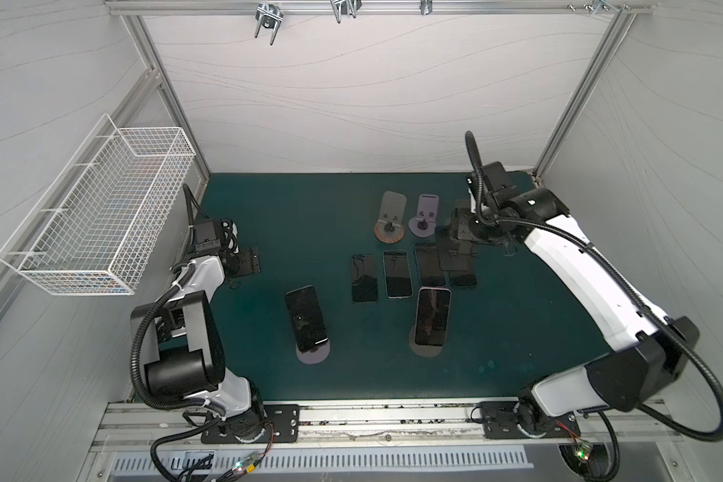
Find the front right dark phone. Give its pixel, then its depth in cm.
(364, 278), 97.9 cm
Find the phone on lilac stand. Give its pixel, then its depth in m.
(431, 271), 0.997 m
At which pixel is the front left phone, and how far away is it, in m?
(310, 328), 0.783 m
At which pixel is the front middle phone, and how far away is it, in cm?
(432, 311), 78.9 cm
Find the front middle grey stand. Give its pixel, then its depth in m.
(422, 350), 0.856 m
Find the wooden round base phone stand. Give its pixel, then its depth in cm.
(389, 228), 107.4 cm
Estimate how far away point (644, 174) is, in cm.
82.8
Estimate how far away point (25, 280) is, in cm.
55.7
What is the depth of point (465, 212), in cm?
71.5
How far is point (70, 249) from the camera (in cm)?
64.6
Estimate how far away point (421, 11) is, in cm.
80.9
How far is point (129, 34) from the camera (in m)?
0.87
